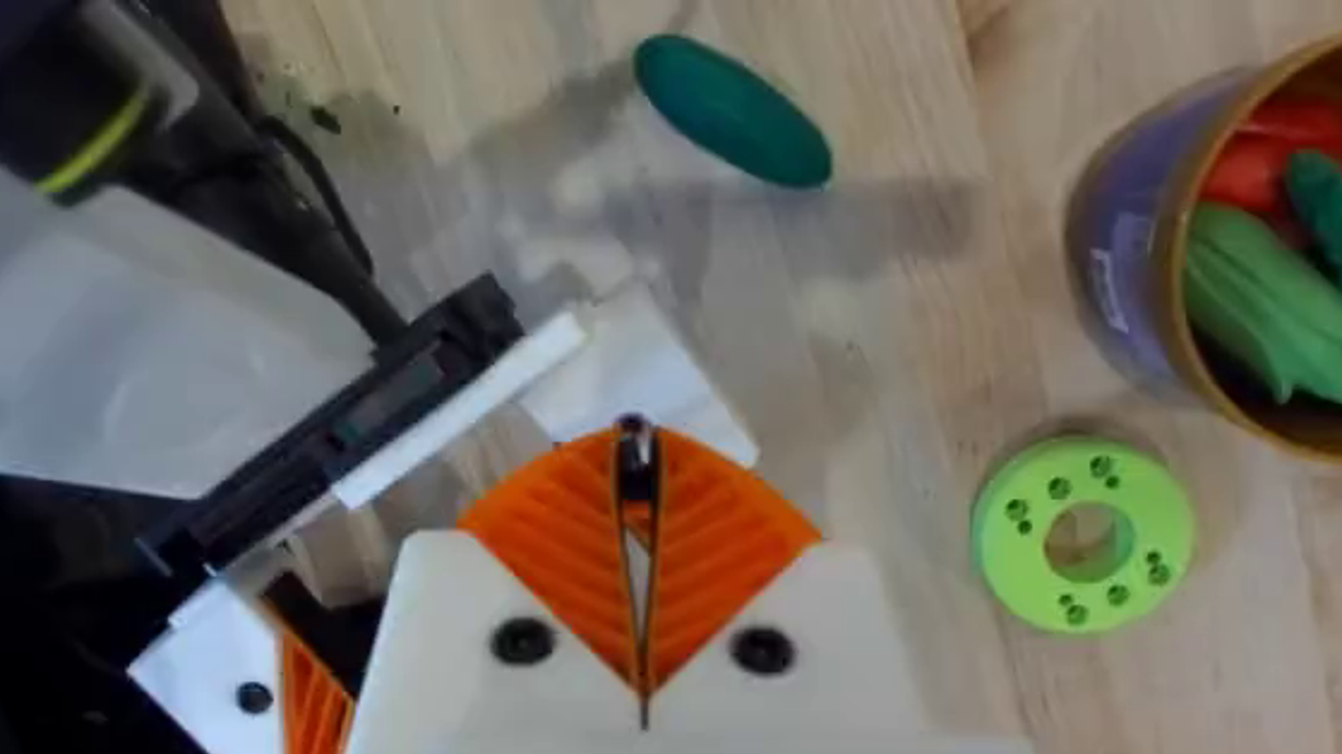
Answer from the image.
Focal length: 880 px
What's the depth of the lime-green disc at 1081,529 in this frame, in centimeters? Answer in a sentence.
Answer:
The lime-green disc at 1081,529 is at a depth of 39.4 cm.
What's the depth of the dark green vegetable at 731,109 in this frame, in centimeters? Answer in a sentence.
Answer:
The dark green vegetable at 731,109 is at a depth of 33.6 cm.
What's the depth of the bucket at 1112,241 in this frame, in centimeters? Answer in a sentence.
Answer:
The bucket at 1112,241 is at a depth of 31.8 cm.
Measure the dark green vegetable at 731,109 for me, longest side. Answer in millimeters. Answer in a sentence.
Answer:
The overall length of the dark green vegetable at 731,109 works out to 92 mm.
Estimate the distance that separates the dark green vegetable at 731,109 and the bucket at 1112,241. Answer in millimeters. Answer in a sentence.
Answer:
As the crow flies, the dark green vegetable at 731,109 to the bucket at 1112,241 is 147 mm.
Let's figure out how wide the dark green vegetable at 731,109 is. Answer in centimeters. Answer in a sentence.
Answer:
The real-world width of the dark green vegetable at 731,109 is close to 3.4 cm.
